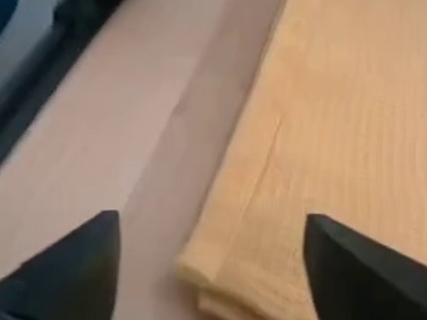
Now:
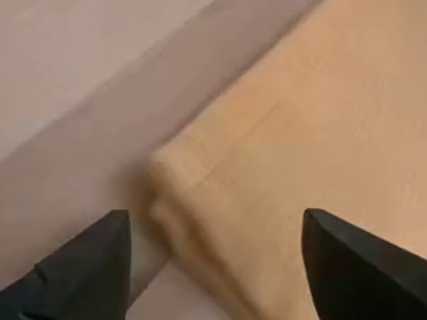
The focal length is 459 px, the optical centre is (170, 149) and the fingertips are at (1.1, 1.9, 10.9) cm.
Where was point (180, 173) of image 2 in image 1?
[210, 260]
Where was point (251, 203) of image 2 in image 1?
[278, 260]
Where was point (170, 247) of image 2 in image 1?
out of view
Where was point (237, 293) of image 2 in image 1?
out of view
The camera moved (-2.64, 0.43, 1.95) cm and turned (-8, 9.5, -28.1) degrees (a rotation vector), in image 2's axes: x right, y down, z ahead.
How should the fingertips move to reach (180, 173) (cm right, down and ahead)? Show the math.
Same point in image 1: (210, 260)
Lens distortion: small
Without the rotation = (210, 260) rotated by (8, -9.5, 28.1) degrees = (96, 184)
Disparity in x = 96 − 180 = -84 px
Pixels from centre = 96 − 170 = -74 px
Depth = (focal length × move right − pixels from centre × move ahead) / disparity = (459 × (-2.64) − (-74) × 1.95) / (-84) = (-1211.76 − (-144.3)) / (-84) = -1067.46 / (-84) = 12.7 cm
Right of the camera = (x − centre x) × depth / focal length = (180 − 170) × 12.7 / 459 = 0.3 cm
Down from the camera = (y − centre y) × depth / focal length = (173 − 149) × 12.7 / 459 = 0.7 cm
From the fingertips = (right, down, depth) − fingertips = (0.3, 0.7, 12.7) − (1.1, 1.9, 10.9) = (-0.8, -1.2, 1.8) cm
Is that point where the fingertips would close? no
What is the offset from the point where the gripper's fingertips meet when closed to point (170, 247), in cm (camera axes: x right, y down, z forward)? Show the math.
Same point in image 1: out of view, so can't triangulate
Depth by eye ≈ 12.2 cm
Right of the camera = (x − centre x) × depth / focal length = (170 − 170) × 12.2 / 459 = 0.0 cm
Down from the camera = (y − centre y) × depth / focal length = (247 − 149) × 12.2 / 459 = 2.6 cm
From the fingertips = (right, down, depth) − fingertips = (0.0, 2.6, 12.2) − (1.1, 1.9, 10.9) = (-1.1, 0.7, 1.3) cm
Is that point where the fingertips would close? maybe
